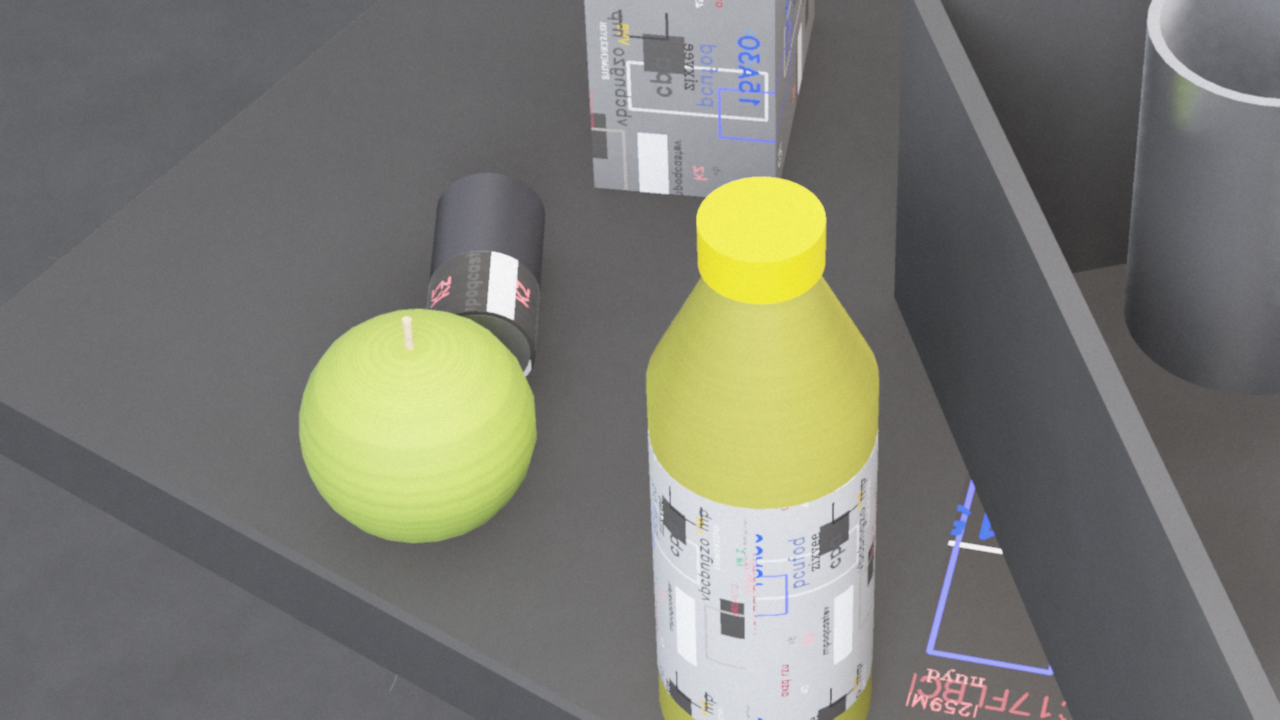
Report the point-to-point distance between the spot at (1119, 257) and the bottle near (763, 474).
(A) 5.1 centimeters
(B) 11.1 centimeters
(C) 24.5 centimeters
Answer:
C
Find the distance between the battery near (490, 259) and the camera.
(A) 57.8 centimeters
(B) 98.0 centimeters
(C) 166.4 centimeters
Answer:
B
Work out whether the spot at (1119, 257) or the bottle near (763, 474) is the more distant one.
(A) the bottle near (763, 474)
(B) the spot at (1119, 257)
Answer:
B
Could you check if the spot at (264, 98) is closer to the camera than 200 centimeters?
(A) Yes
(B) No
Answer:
A
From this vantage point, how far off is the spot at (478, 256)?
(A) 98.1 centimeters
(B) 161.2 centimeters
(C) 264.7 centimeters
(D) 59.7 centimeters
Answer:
A
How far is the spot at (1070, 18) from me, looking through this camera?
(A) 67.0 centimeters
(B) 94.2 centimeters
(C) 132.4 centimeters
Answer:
B
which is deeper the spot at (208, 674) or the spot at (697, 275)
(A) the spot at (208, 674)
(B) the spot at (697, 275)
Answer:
A
